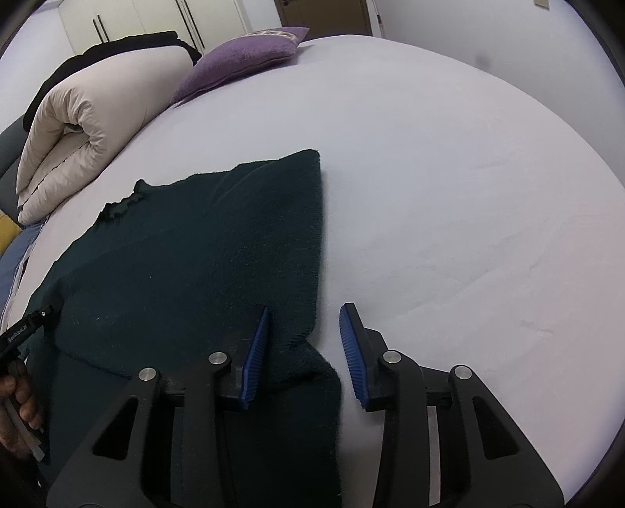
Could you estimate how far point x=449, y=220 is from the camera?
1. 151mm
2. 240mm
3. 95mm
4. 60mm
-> 1
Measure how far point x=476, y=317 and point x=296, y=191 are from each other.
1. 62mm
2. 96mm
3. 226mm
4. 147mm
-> 4
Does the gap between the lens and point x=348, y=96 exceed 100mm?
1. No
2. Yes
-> 2
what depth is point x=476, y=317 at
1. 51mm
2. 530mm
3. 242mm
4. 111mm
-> 4
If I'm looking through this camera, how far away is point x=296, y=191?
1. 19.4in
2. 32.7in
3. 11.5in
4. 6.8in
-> 4
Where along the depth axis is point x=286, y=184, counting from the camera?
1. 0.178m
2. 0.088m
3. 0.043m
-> 1
